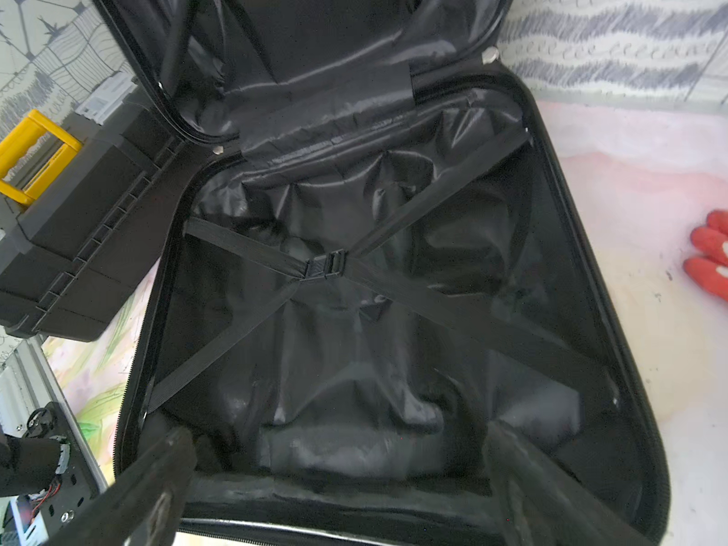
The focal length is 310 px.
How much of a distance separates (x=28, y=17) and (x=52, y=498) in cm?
66.9

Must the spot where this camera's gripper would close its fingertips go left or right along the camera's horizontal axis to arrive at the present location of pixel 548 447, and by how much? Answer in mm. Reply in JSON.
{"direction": "right", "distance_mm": 135}

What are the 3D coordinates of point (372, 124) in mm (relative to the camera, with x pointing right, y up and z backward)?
(8, 156, -344)

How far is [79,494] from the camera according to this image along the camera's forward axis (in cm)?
37.3

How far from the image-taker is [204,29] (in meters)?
0.340

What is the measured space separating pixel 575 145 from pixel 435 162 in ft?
0.575

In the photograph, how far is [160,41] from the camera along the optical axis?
32.8 cm

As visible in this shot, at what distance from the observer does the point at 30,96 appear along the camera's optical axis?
45.3 cm

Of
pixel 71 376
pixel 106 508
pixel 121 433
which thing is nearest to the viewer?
pixel 106 508

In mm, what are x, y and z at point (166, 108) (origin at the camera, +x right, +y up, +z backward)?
(-255, 197, -367)

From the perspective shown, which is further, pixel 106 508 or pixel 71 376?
pixel 71 376

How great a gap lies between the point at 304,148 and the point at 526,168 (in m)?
0.235

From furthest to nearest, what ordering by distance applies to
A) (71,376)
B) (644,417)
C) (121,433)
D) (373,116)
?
(71,376) → (373,116) → (121,433) → (644,417)

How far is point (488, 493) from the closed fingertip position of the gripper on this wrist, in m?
0.160

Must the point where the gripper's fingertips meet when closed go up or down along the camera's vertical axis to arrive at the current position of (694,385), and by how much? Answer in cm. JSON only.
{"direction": "down", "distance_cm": 3.5}

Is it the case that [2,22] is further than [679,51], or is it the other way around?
[2,22]

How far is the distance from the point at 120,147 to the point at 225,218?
0.203 m

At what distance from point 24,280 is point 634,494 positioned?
661 mm

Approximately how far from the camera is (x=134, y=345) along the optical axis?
468 millimetres

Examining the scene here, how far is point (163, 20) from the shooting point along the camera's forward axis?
31.8 centimetres

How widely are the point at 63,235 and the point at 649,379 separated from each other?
27.46 inches

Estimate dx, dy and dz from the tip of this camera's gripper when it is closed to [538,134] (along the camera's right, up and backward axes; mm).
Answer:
(161, 163, -189)

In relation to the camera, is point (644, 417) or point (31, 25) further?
point (31, 25)

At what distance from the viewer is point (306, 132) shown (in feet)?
1.119

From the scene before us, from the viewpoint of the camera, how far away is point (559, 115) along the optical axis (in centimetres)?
41.9

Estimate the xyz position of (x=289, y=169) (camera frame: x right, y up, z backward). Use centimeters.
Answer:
(-9.5, 12.1, -37.5)

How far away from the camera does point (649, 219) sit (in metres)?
0.338
